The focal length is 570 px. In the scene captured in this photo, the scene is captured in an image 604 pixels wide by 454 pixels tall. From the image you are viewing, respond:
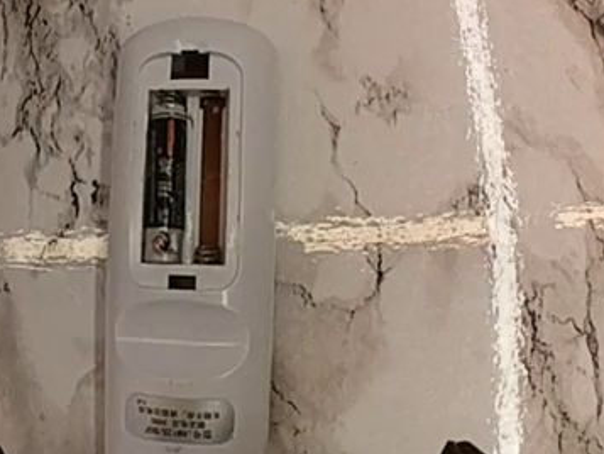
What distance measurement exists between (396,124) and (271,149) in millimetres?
40

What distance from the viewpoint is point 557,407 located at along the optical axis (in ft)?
0.530

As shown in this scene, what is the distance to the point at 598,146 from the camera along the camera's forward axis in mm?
168

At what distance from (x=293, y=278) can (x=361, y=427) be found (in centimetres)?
4.8

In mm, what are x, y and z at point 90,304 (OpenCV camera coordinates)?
(-61, 23, 157)

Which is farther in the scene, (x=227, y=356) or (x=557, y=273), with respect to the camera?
(x=557, y=273)

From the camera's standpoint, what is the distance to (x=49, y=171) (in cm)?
15.9

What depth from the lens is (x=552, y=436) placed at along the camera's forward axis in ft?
0.528

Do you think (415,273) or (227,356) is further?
(415,273)

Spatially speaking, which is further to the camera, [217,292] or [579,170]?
[579,170]

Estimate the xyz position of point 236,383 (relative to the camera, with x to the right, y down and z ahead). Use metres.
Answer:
(-0.016, 0.039, 0.137)

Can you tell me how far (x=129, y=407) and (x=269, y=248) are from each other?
5.5cm

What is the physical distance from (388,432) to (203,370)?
60 millimetres

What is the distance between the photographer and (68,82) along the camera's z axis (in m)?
0.161

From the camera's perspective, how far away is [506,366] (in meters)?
0.162

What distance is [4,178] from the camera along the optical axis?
15.8 cm

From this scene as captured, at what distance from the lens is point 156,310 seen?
0.137 meters

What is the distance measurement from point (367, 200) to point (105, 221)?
0.076 m

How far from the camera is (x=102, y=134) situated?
0.161 metres

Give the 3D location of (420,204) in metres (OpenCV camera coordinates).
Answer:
(0.034, -0.006, 0.164)
